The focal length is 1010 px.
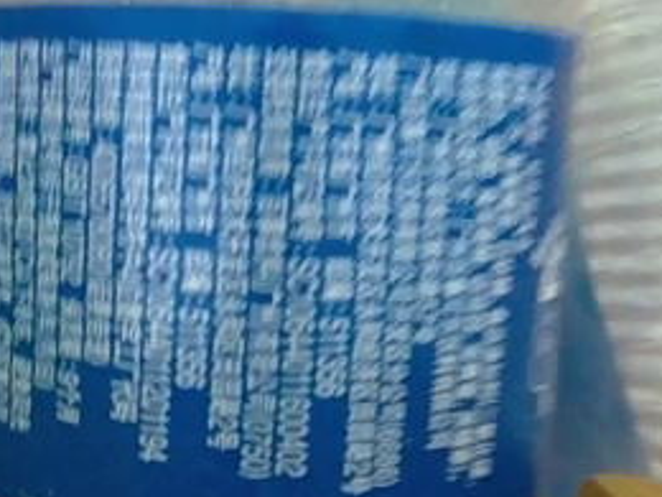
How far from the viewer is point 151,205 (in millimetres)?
72

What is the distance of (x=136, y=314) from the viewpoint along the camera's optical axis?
74 millimetres

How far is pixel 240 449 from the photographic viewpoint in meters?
0.075

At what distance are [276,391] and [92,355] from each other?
14mm

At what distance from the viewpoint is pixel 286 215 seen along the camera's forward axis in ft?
0.240

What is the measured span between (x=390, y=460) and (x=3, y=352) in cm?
3.1

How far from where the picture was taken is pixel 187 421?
2.93 inches

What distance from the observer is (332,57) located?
0.073 m

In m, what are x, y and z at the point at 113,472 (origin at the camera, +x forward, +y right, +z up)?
(0.075, -0.016, -0.017)

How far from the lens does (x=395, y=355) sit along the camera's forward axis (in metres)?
0.078

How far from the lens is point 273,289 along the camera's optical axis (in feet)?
0.242

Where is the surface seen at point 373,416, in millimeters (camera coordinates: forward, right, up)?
(78, 3, -12)

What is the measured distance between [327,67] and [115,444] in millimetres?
32

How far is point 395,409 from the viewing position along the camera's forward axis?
79 millimetres

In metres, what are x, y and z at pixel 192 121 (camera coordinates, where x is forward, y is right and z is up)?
(0.071, -0.010, 0.009)
